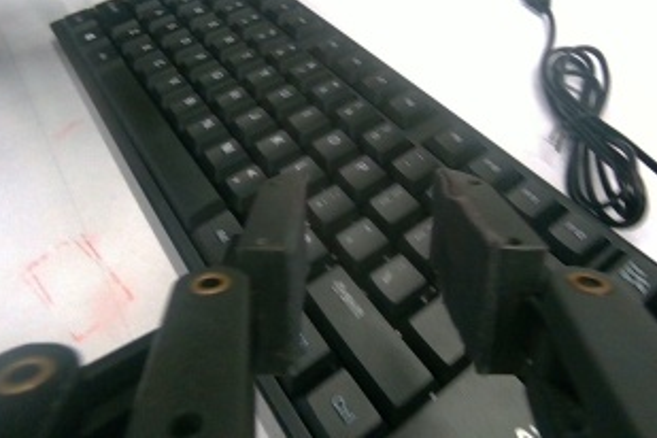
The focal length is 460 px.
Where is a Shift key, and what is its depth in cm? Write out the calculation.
Pixel: (390, 373)
Edge pixels: (315, 283), (412, 401)
Apparent size = √((412 - 315)² + (401 - 283)²) = 153 px
Real size ≈ 4.5 cm
Distance = focal length × real size / apparent size = 460 × 4.5 / 153 = 13.5 cm
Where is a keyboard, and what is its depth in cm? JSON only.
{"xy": [243, 96], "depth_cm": 21.3}
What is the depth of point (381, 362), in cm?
13.5
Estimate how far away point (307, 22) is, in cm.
25.1
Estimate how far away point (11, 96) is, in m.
0.252
